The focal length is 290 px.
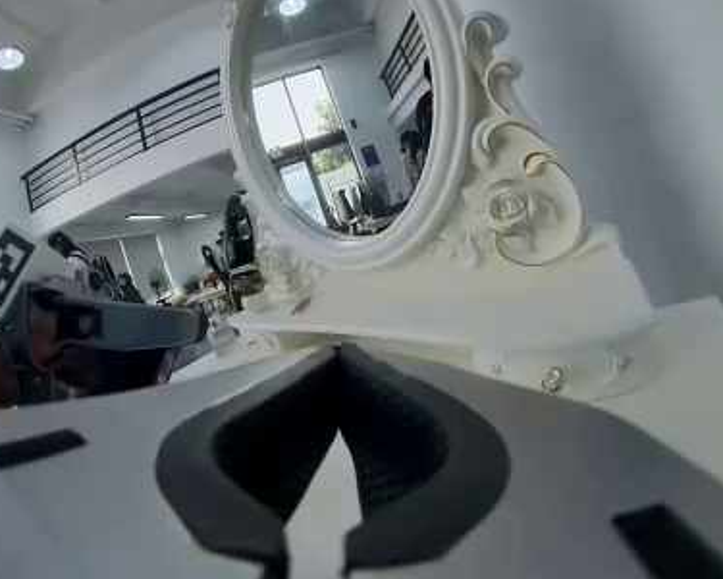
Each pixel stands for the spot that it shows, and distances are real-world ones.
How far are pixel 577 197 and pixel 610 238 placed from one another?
0.208 ft

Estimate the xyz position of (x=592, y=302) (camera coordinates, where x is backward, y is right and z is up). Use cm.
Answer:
(-25.4, 22.6, -2.4)

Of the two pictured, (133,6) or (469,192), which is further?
(133,6)

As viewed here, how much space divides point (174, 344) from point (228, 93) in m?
0.608

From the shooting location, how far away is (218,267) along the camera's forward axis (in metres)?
3.107

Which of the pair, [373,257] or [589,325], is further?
[373,257]

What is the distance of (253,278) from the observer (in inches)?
25.52

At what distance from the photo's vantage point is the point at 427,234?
0.403 m

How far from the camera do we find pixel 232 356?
2.204 feet

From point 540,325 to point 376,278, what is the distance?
28.3 cm

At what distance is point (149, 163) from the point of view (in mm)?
3539

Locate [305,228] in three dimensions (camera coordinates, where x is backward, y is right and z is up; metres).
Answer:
(-0.572, -0.113, 0.120)

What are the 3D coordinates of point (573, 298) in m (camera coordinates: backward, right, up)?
(-0.276, 0.219, -0.020)

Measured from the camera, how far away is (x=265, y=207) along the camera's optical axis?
0.591m

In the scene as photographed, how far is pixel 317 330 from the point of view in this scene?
470 mm

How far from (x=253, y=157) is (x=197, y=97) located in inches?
170.90

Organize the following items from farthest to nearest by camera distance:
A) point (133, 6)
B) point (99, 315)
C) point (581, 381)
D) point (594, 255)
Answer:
1. point (133, 6)
2. point (594, 255)
3. point (581, 381)
4. point (99, 315)

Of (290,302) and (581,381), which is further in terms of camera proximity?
(290,302)

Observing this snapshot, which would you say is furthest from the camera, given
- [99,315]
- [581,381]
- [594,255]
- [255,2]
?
[255,2]

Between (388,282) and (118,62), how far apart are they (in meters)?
5.764

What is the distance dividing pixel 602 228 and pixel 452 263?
0.199 m

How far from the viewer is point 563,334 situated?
238 mm

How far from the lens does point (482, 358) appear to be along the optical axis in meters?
0.312
